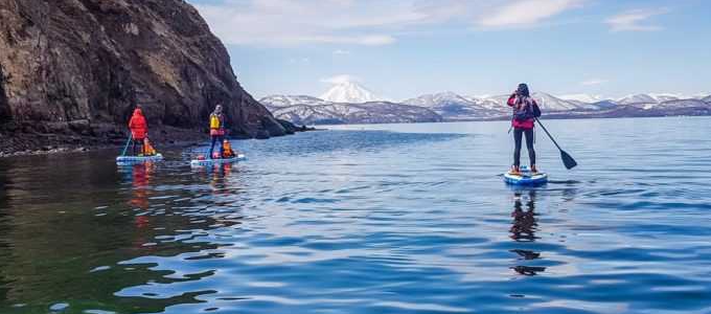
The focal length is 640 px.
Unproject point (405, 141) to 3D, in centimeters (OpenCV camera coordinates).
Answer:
(504, -153, 6453)

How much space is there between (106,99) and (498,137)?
43.5 m

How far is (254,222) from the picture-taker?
1279 centimetres

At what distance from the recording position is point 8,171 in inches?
1043

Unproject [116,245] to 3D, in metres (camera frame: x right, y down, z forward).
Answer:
(-3.88, 1.43, 10.36)

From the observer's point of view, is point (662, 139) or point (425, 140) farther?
point (425, 140)

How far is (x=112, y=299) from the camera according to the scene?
704 cm

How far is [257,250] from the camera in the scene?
984 centimetres

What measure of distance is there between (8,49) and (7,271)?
41.6 metres

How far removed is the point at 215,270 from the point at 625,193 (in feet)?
38.1

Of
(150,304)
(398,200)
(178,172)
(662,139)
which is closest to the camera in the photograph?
(150,304)

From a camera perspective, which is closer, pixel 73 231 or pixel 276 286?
pixel 276 286

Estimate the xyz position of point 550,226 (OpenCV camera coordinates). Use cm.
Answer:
(354, 126, 1154)

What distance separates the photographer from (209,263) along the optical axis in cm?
898

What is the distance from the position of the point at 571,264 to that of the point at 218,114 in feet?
82.7

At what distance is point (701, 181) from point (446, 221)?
1062 cm

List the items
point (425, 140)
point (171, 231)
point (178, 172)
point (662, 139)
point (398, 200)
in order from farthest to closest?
1. point (425, 140)
2. point (662, 139)
3. point (178, 172)
4. point (398, 200)
5. point (171, 231)

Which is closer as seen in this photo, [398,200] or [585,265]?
[585,265]

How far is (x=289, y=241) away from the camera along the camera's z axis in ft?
34.9

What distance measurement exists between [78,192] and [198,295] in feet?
43.3

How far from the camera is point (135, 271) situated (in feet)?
27.8

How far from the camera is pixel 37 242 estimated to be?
1073 cm

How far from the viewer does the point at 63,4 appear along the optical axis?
59173 millimetres
